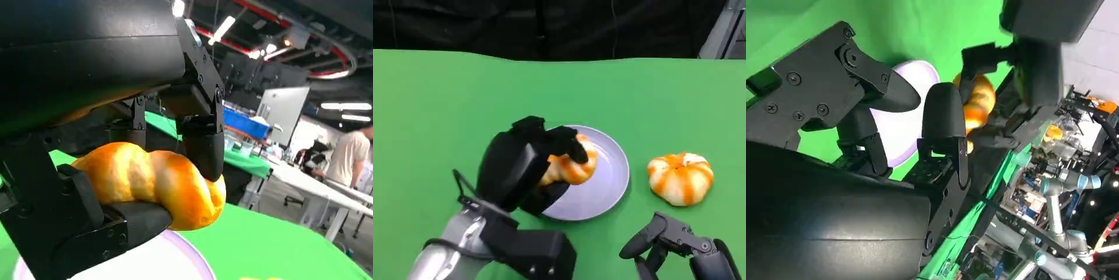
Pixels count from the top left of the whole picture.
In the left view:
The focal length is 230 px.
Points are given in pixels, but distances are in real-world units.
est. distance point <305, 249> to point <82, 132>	838 mm
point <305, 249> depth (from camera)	488 mm
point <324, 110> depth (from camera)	4662 mm
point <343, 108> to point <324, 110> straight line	335 mm
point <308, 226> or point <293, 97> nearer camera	point <308, 226>
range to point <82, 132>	909 mm
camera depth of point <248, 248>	403 mm
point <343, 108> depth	4502 mm
